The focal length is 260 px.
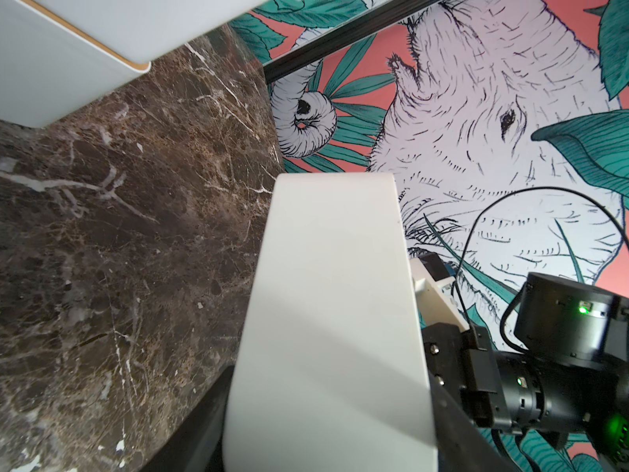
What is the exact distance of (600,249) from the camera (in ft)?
1.52

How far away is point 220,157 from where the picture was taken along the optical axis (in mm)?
380

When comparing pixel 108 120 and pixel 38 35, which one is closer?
pixel 38 35

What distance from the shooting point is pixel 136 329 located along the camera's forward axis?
0.22m

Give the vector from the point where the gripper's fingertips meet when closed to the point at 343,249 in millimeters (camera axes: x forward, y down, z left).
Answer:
(5, -43, -8)

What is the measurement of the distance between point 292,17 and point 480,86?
433mm

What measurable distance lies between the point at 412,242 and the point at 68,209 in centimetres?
54.8

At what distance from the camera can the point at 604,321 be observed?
7.53 inches

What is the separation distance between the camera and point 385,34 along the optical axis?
61.2cm

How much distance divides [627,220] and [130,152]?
0.76 m

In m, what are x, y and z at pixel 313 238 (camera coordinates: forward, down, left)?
(0.105, 0.001, 0.000)

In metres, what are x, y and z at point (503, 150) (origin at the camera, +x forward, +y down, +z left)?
(0.521, -0.163, -0.387)

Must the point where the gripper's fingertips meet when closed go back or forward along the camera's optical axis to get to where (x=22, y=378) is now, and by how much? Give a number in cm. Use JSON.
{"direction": "forward", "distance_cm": 5.7}

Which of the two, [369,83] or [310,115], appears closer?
[369,83]

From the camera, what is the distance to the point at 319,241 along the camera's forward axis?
10.4cm

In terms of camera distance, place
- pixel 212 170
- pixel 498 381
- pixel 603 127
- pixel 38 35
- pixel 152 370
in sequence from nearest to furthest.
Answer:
pixel 38 35
pixel 498 381
pixel 152 370
pixel 212 170
pixel 603 127

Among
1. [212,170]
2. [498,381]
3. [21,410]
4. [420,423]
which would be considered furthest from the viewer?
[212,170]

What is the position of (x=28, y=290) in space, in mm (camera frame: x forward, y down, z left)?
(164, 30, 169)

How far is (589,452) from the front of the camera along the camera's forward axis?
47.3cm

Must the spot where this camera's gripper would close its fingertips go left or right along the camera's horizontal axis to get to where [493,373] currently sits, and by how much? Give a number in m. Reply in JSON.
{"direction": "right", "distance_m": 0.120}

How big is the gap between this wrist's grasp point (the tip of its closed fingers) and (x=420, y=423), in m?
0.03

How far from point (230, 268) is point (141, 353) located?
5.51 inches

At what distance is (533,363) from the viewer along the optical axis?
8.30 inches

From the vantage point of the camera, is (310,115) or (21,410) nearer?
(21,410)

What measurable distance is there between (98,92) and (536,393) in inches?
14.36

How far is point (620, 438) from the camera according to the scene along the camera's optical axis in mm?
183

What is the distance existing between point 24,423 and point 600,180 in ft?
2.55
